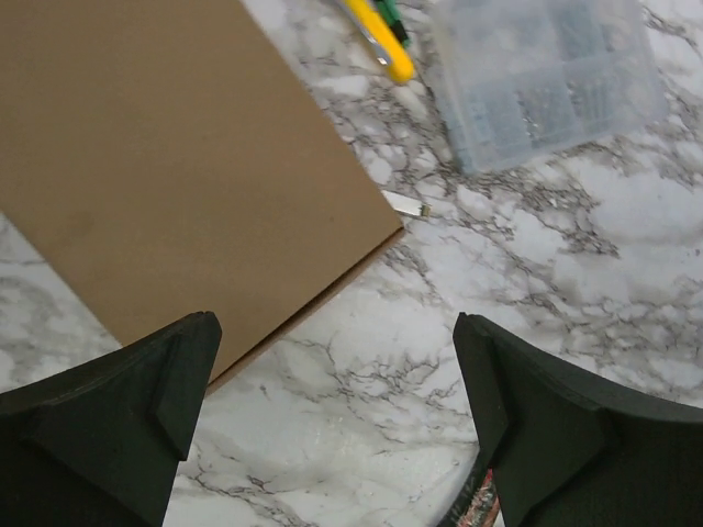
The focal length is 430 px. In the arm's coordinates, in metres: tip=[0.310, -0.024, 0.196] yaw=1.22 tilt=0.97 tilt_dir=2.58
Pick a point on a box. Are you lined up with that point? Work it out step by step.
Box: pixel (179, 178)
Spot straight below the gripper: (286, 311)
Error right in the image ~ -0.063 m
Error up in the image ~ 0.078 m
Image right, in the arm's axes = (cos(yaw), sin(yaw)) = (cos(1.22), sin(1.22)) = (0.344, 0.939)
Image up, in the arm's axes = (-sin(yaw), cos(yaw)) = (-0.939, 0.344)
Move = error right * image right + error up * image up = -0.063 * (0.344, 0.939) + 0.078 * (-0.939, 0.344) = (-0.095, -0.032) m
New position = tip + move = (0.310, -0.024) + (-0.095, -0.032) = (0.215, -0.056) m
Distance to move = sqrt((-0.095)**2 + (-0.032)**2) = 0.100 m
Lined up (within 0.02 m)? 0.100 >= 0.02, so no
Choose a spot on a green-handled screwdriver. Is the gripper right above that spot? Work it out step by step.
Green-handled screwdriver: pixel (393, 22)
Spot straight below the gripper: (286, 311)
Error right in the image ~ 0.091 m
Error up in the image ~ 0.230 m
Image right, in the arm's axes = (cos(yaw), sin(yaw)) = (cos(1.22), sin(1.22)) = (0.344, 0.939)
Image up, in the arm's axes = (-sin(yaw), cos(yaw)) = (-0.939, 0.344)
Move = error right * image right + error up * image up = 0.091 * (0.344, 0.939) + 0.230 * (-0.939, 0.344) = (-0.185, 0.165) m
New position = tip + move = (0.310, -0.024) + (-0.185, 0.165) = (0.125, 0.141) m
Distance to move = sqrt((-0.185)**2 + 0.165**2) = 0.248 m
Lined up (within 0.02 m)? 0.248 >= 0.02, so no
